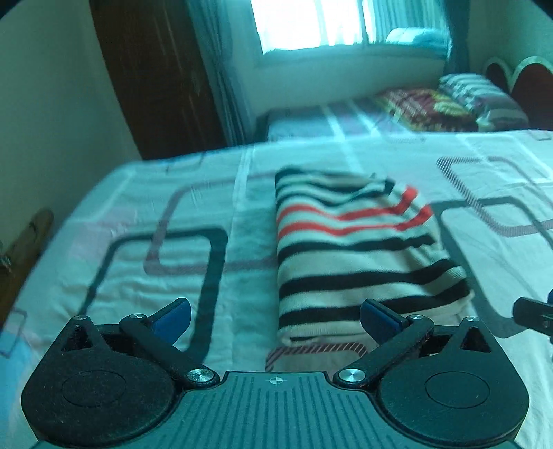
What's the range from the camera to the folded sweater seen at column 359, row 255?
269 mm
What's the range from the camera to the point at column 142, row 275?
373 mm
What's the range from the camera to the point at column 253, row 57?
1579 mm
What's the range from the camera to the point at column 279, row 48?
1571 mm
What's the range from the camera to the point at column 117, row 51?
1404 mm
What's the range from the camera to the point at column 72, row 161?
1368 mm
